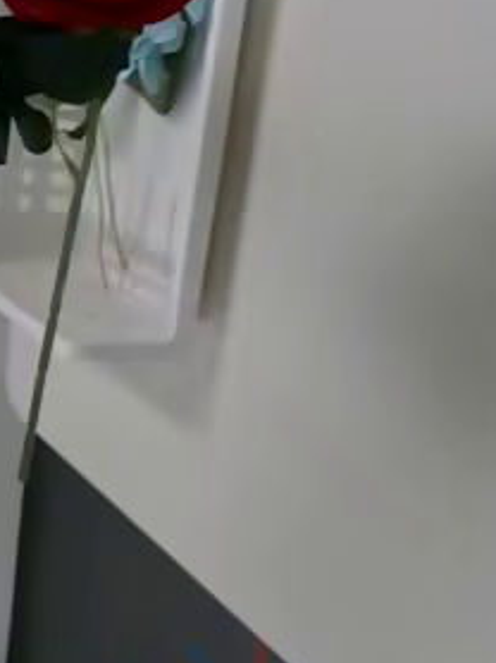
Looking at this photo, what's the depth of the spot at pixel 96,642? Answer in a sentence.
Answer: The depth of the spot at pixel 96,642 is 254.4 cm.
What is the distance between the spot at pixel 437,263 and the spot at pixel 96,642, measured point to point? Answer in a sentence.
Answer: The Euclidean distance from the spot at pixel 437,263 to the spot at pixel 96,642 measures 223.0 cm.
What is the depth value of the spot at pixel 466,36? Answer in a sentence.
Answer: Seen from the camera, the spot at pixel 466,36 lies at a depth of 55.6 cm.
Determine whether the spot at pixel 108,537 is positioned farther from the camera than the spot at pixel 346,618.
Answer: yes
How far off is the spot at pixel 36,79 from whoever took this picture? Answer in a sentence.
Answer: The spot at pixel 36,79 appears at a camera distance of 39.1 cm.
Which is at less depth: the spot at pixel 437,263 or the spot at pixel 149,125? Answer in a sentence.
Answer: Between the spot at pixel 149,125 and the spot at pixel 437,263, the nearer to the camera turns out to be the spot at pixel 437,263.
